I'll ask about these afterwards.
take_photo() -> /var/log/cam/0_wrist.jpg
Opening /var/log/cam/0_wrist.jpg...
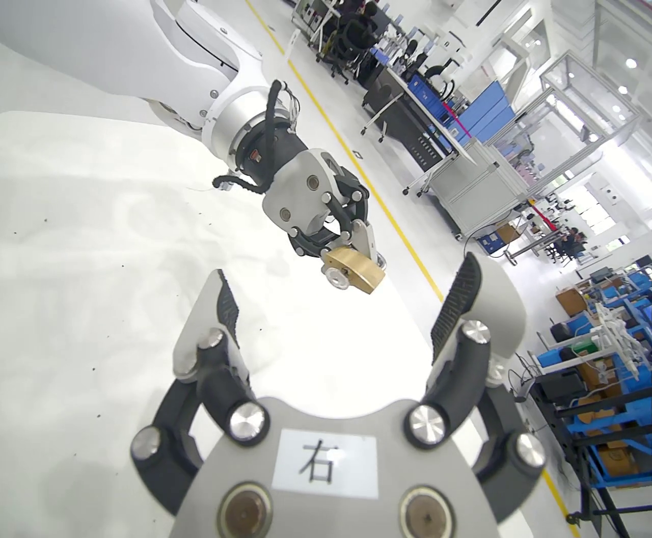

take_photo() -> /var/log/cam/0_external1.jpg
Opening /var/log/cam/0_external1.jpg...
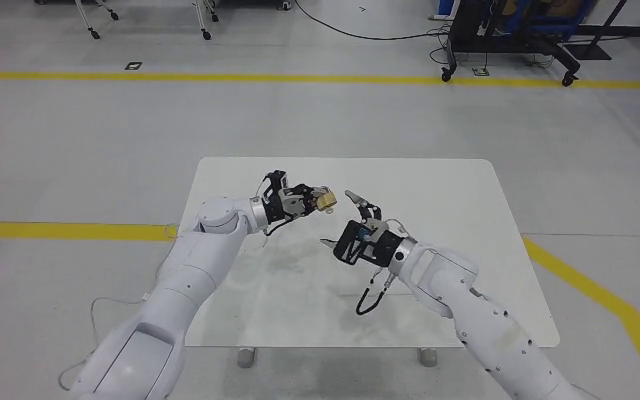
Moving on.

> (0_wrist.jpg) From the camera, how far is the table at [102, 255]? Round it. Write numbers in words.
Twenty-seven centimetres.
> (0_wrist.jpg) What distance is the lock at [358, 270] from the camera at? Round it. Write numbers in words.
Nineteen centimetres.
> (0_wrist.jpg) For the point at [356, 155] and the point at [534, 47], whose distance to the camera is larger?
The point at [534, 47].
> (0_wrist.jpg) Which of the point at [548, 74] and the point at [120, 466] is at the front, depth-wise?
The point at [120, 466].
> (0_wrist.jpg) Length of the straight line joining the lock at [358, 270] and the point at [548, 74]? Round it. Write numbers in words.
Three hundred eighty-two centimetres.
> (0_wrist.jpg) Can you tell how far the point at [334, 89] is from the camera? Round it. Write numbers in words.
Three hundred seventy-eight centimetres.
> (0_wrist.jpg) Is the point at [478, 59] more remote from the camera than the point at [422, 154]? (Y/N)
Y.
